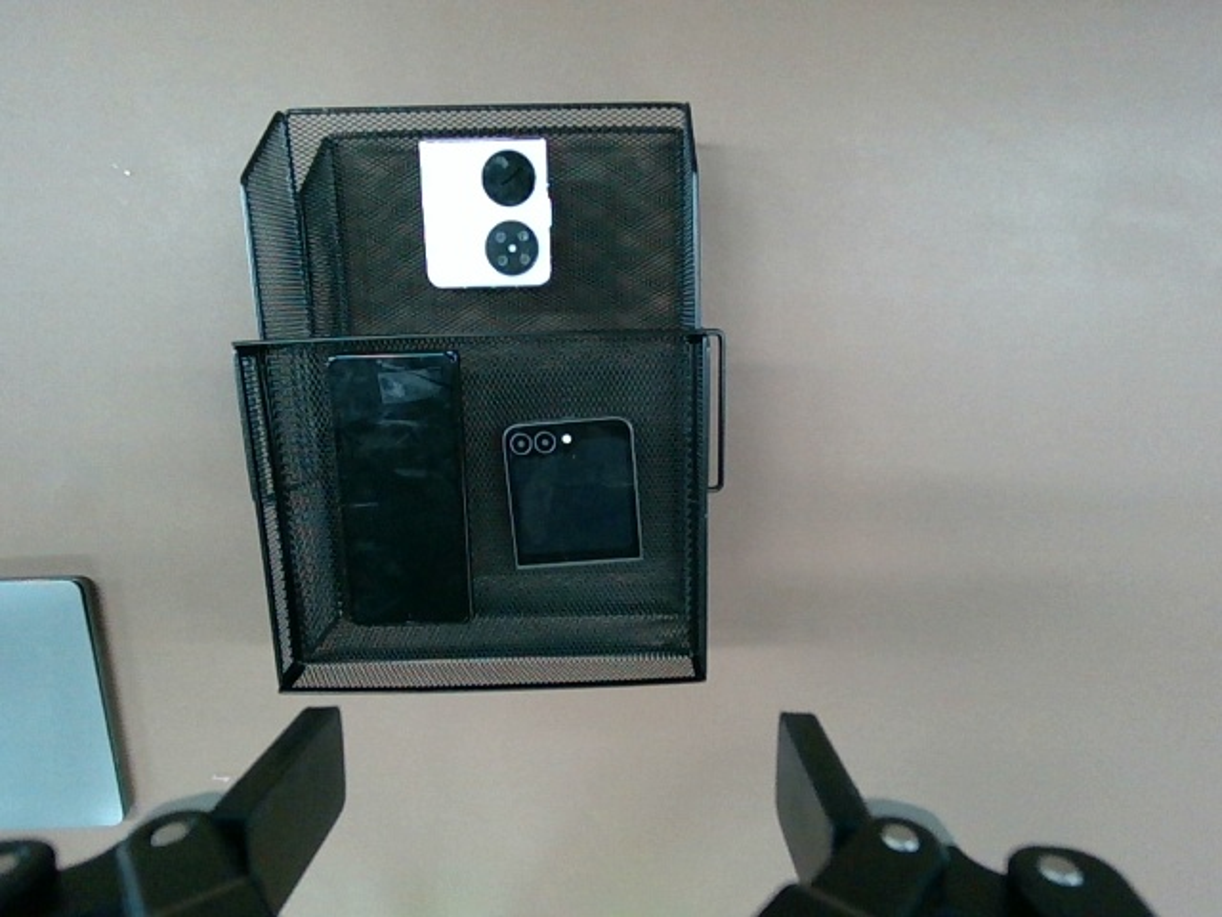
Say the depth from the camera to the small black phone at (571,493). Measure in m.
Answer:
0.408 meters
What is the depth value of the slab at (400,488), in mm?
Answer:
417 millimeters
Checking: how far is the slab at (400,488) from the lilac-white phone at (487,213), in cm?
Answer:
16.8 centimeters
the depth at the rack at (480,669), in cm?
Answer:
43.5 centimeters
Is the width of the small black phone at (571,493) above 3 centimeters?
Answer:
yes
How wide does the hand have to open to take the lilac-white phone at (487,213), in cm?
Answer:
7.7 centimeters
